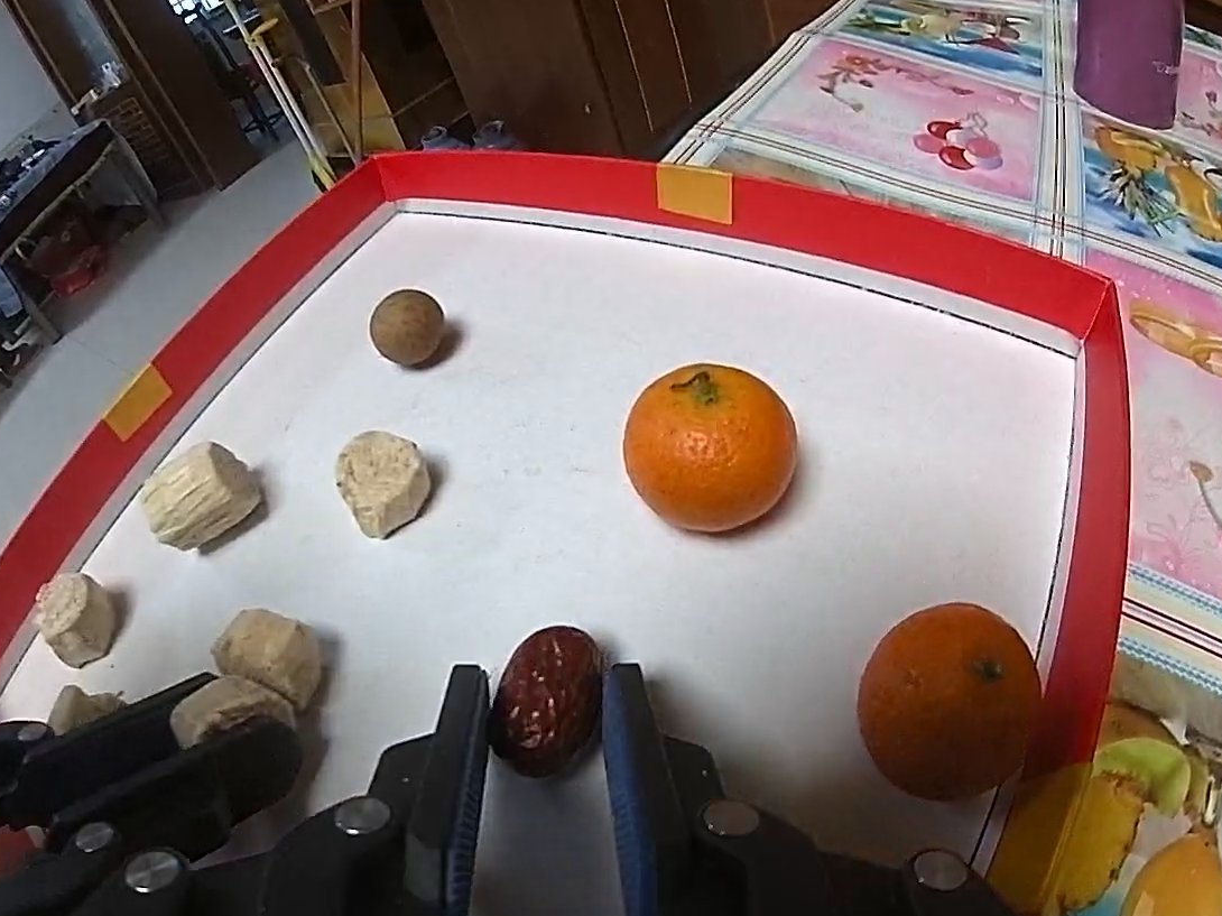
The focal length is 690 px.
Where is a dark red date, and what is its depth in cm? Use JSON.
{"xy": [546, 713], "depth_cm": 11.6}
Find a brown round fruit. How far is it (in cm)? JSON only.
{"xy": [406, 326], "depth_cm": 18.7}
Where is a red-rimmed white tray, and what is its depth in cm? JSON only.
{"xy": [774, 209], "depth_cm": 17.5}
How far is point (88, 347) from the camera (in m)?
2.385
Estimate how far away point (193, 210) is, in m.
2.946
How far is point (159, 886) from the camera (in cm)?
6.2
